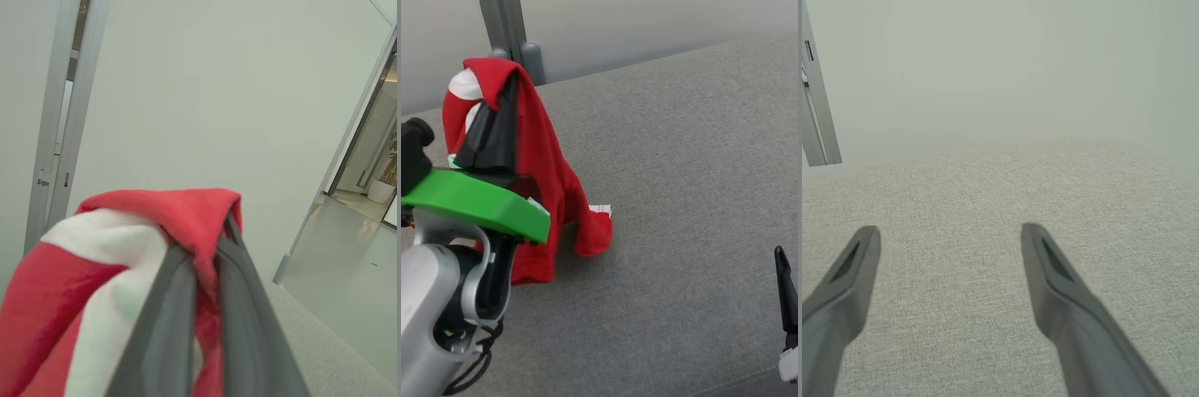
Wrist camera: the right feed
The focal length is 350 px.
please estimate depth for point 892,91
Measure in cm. 71.1 cm or so.
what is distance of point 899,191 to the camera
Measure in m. 0.377 m.
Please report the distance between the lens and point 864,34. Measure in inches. I'd estimate 25.4 in.
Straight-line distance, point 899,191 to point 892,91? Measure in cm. Close to 41.3 cm.
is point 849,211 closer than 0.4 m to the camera yes
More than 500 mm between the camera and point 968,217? no
